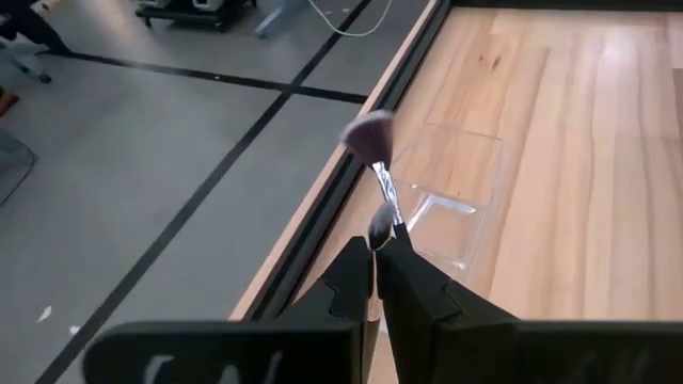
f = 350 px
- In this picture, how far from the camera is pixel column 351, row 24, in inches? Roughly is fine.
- About 88 inches
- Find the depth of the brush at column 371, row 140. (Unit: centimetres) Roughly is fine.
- About 21 centimetres
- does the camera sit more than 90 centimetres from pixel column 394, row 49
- Yes
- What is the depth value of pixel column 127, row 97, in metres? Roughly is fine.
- About 2.11 metres
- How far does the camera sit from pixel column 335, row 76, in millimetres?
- About 1898 millimetres
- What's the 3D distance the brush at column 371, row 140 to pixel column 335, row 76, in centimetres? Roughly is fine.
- About 180 centimetres
